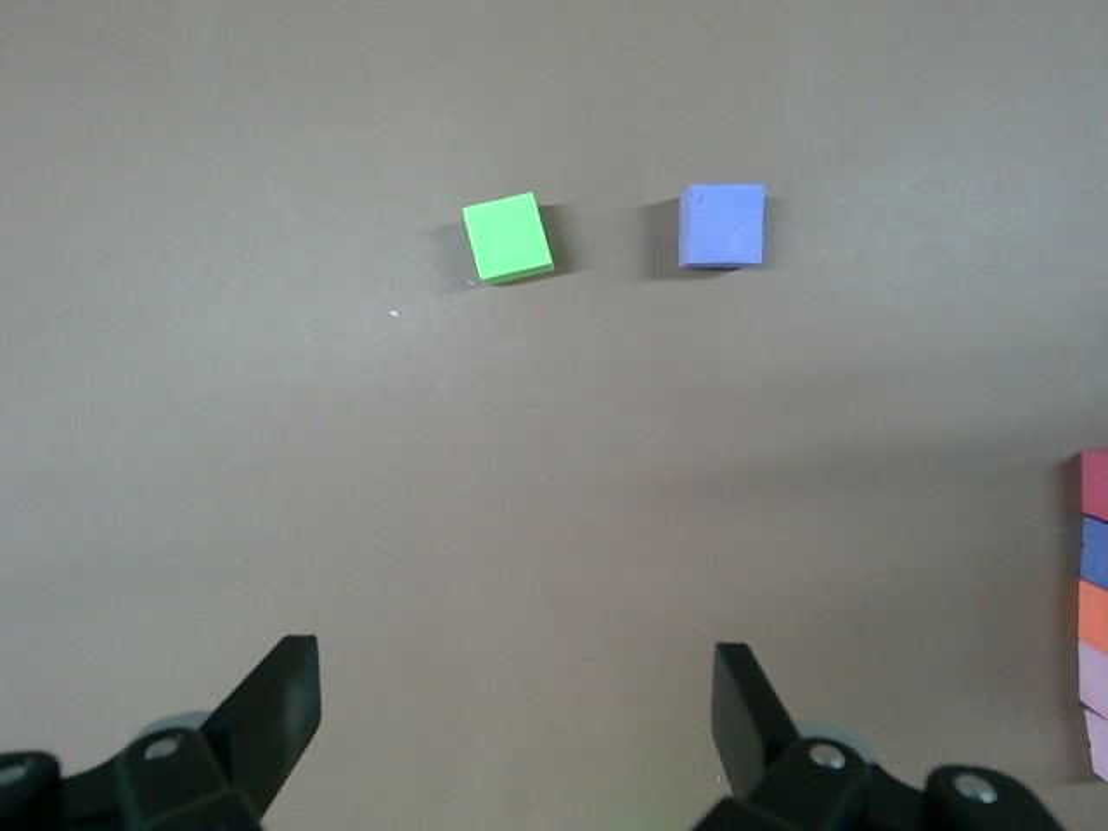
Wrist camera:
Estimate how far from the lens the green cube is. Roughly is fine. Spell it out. fifty-four centimetres
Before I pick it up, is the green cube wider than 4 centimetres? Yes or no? yes
